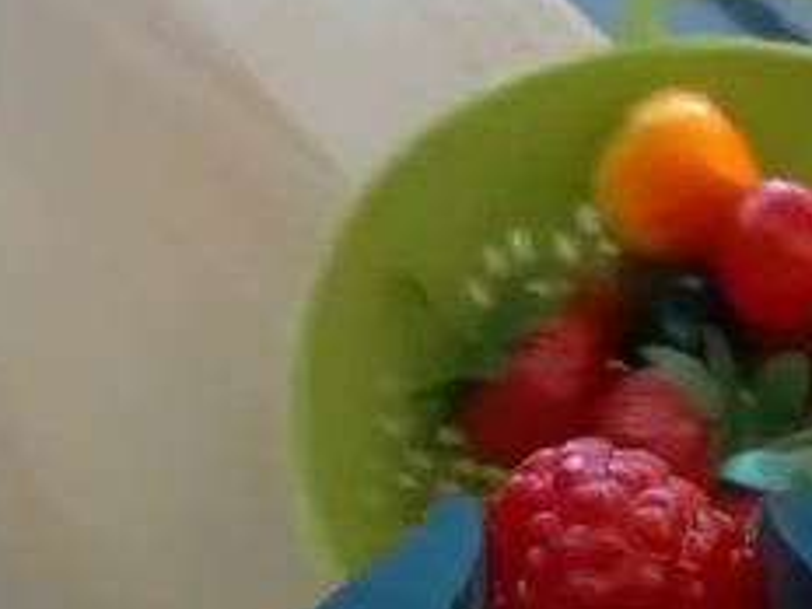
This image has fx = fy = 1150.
Prompt: To touch the orange fruit at pixel [673, 173], would the camera have to travel farther than the red raspberry-like fruit at pixel [621, 561] is from it?
(a) yes (b) no
Response: (a)

Prompt: If a grayscale depth render shows close things white and distant things black, which would be blacker, the red raspberry-like fruit at pixel [621, 561] or the orange fruit at pixel [673, 173]?
(a) the red raspberry-like fruit (b) the orange fruit
Response: (b)

Prompt: Which way, left or right, is the wrong direction to pan the camera to centre the orange fruit at pixel [673, 173]?
(a) left (b) right
Response: (a)

